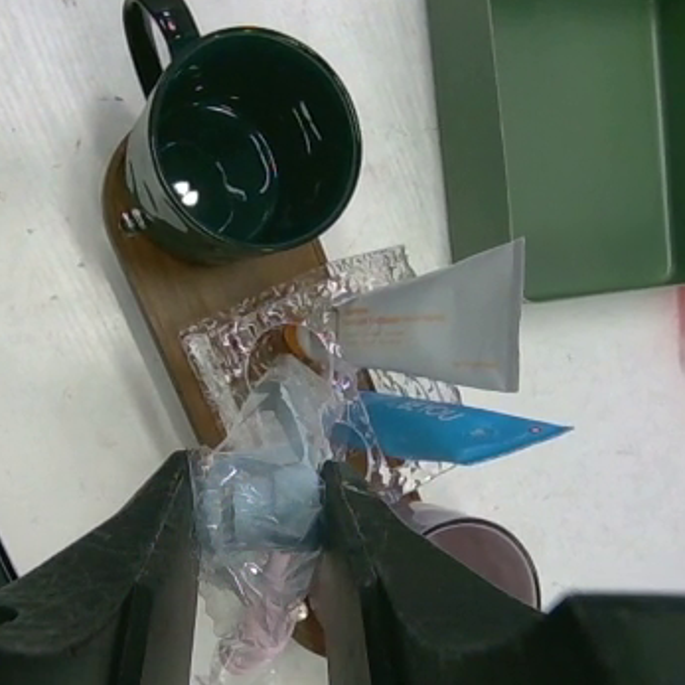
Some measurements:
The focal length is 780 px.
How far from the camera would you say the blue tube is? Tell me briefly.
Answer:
12.4 inches or so.
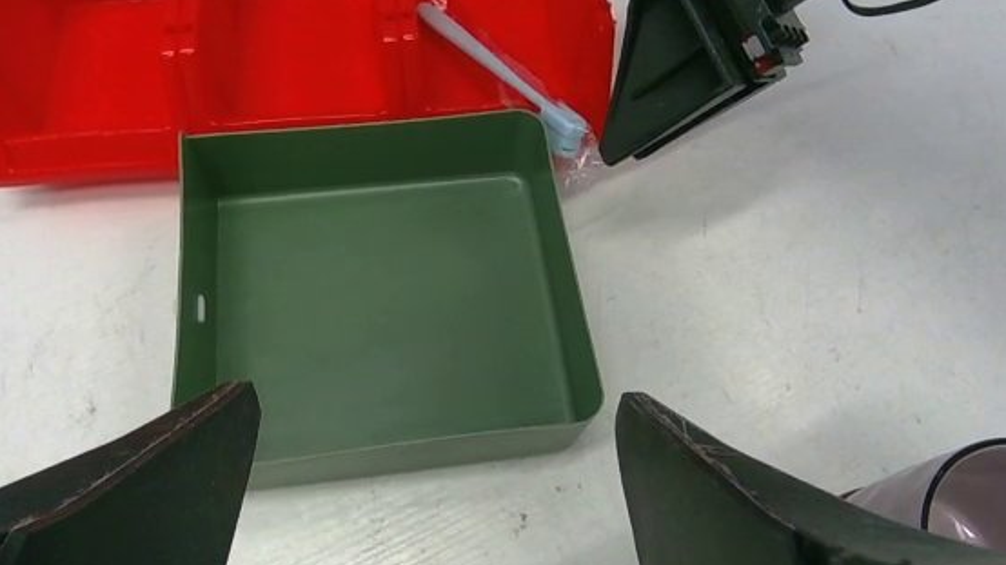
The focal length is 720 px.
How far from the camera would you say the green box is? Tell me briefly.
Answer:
16.5 inches or so.
